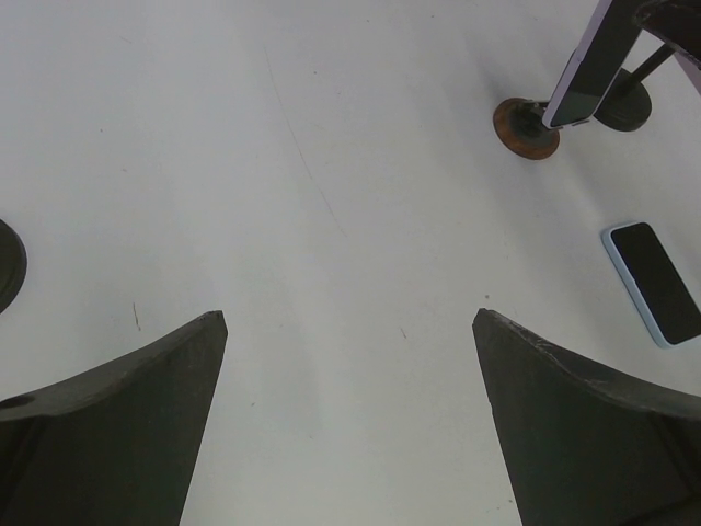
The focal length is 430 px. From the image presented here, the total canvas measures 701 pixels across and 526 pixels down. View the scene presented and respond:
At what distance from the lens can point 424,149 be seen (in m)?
0.501

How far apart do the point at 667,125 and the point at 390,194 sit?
1.563ft

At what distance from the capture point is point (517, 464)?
11.3 cm

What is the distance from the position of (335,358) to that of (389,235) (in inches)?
5.57

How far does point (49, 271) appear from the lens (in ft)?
1.166

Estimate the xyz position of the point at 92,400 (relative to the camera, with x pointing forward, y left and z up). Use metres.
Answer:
(0.078, 0.048, -0.025)

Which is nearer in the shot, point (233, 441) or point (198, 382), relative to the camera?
point (198, 382)

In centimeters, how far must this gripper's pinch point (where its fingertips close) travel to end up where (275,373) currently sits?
24.3

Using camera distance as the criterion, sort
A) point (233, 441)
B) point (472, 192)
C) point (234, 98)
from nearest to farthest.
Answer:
point (233, 441)
point (234, 98)
point (472, 192)

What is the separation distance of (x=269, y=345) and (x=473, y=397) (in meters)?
0.198

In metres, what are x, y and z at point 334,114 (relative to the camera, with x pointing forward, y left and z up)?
(0.487, 0.022, 0.173)

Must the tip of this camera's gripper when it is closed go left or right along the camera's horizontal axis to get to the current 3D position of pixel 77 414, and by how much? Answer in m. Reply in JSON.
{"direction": "left", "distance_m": 0.045}

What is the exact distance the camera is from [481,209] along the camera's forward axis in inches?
19.27

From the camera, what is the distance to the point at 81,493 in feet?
0.240

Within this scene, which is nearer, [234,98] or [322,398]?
[322,398]

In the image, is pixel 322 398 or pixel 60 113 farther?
pixel 60 113

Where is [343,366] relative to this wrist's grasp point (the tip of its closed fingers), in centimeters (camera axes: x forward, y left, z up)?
(23.8, 0.8, -7.3)

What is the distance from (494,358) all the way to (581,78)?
0.429 meters

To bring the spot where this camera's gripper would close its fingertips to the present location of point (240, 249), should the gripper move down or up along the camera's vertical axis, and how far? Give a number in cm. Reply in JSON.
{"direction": "up", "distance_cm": 3.4}

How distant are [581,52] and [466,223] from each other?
200 mm

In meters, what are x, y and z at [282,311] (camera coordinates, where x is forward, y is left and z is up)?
(0.391, 0.066, -0.041)

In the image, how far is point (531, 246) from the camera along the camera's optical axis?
0.489 m

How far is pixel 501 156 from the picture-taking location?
1.728ft

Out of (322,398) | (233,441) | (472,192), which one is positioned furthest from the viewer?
(472,192)

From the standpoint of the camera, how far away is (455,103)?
541 millimetres

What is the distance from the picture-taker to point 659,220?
0.554 m

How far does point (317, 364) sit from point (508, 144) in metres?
0.363
